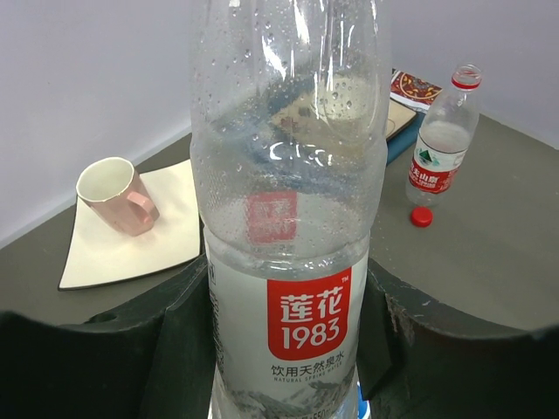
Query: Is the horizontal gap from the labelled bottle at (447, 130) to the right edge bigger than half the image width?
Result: No
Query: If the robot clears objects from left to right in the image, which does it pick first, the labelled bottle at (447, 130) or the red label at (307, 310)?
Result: The red label
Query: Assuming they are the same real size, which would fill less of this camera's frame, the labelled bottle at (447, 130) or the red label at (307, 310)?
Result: The labelled bottle
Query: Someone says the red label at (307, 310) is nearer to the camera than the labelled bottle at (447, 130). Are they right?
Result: Yes
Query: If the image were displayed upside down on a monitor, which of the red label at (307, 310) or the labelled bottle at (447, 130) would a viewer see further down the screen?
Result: The labelled bottle
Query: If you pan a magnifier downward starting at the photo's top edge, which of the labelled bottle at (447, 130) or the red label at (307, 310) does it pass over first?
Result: The labelled bottle
